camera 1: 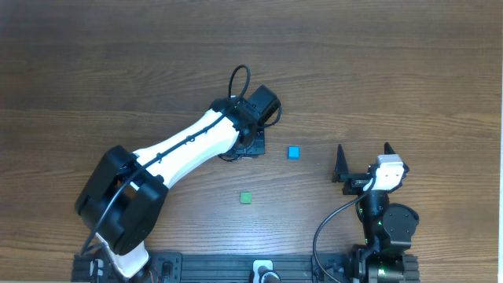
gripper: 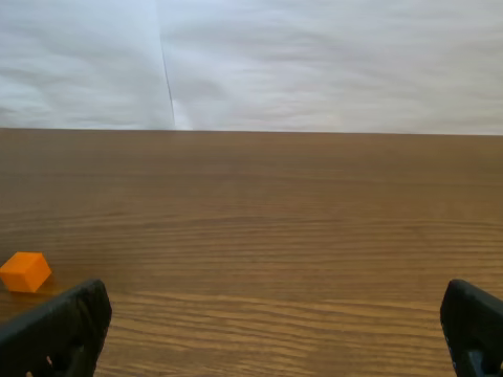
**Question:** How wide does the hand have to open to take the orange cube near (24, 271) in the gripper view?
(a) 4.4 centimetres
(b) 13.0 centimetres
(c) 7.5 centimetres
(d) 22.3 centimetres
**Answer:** a

